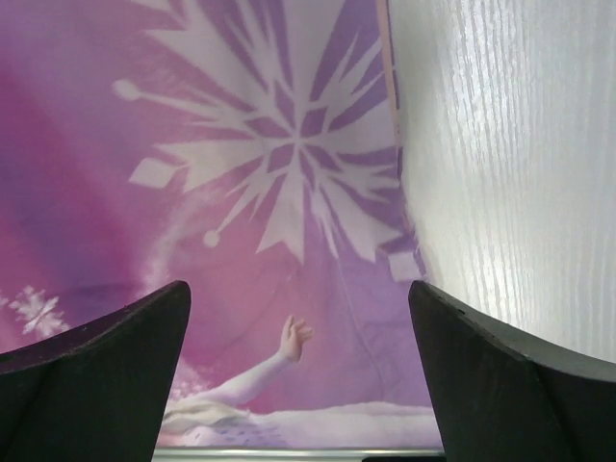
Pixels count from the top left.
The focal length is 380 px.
Question: What is the depth value of the spot at (471, 400)? Tell me briefly.
Answer: Around 95 millimeters.

Question: Of the two, the spot at (344, 440) and the spot at (338, 190), which is closest to the camera? Tell me briefly.
Answer: the spot at (338, 190)

Question: Depth reading at the spot at (153, 261)? Answer in a sentence.
Answer: I'd say 224 millimeters.

